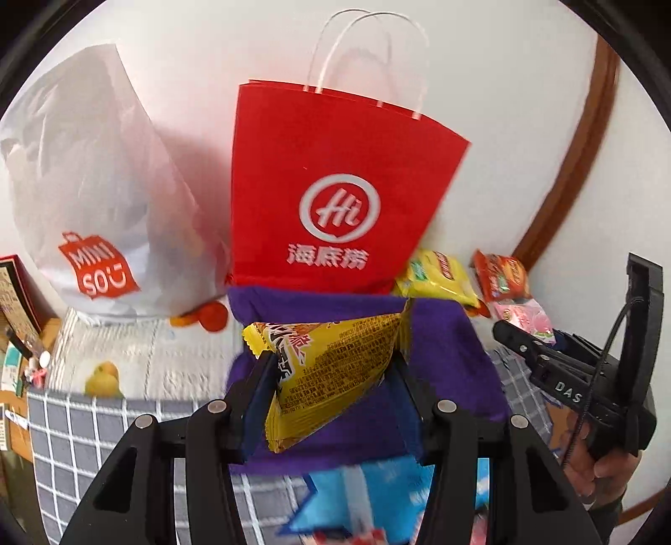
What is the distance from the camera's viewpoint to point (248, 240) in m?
0.27

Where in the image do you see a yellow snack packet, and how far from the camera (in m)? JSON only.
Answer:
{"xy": [331, 364], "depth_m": 0.101}

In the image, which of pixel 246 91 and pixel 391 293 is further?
pixel 391 293

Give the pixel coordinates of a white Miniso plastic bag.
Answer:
[92,209]

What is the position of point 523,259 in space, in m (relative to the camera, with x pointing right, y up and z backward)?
(0.533, 0.088, -0.566)

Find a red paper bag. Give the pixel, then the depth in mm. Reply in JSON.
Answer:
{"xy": [335, 188], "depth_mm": 242}

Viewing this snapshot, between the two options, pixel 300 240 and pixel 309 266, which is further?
pixel 309 266

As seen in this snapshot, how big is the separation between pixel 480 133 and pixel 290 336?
45.8 centimetres

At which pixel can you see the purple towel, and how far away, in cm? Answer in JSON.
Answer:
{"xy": [444, 356], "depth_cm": 34.8}

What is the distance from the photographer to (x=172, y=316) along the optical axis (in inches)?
11.51

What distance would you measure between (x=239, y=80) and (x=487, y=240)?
1.931ft

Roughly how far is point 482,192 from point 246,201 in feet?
1.46

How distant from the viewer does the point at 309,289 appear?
34.1 cm

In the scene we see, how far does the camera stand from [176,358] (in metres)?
0.26

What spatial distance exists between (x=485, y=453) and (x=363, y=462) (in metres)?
0.17

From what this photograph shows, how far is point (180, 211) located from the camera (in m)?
0.23

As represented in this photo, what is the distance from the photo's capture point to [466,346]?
353mm

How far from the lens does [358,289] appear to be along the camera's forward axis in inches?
14.00

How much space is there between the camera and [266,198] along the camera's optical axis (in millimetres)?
236

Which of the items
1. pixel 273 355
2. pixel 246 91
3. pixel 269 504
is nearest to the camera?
pixel 273 355

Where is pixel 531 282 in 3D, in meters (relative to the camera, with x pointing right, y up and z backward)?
(0.564, 0.025, -0.564)
